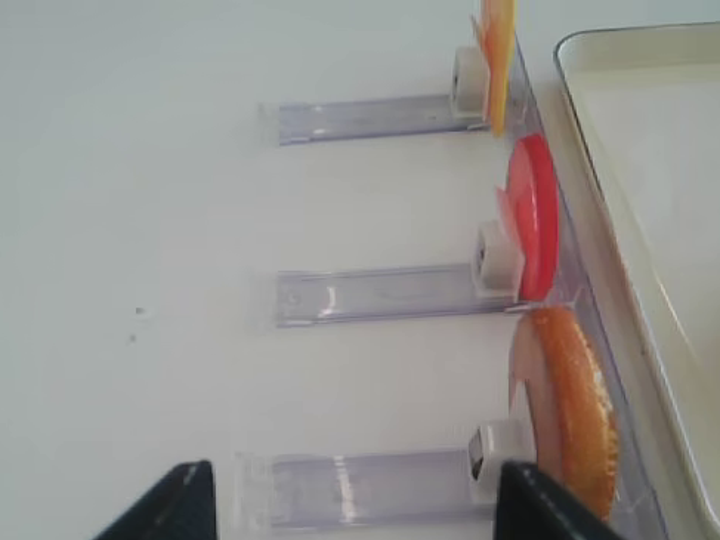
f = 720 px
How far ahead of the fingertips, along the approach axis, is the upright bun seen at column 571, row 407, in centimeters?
11.3 cm
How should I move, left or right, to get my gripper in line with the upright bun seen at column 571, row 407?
right
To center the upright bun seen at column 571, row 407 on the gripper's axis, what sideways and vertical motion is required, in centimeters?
right 7.4 cm, down 4.5 cm
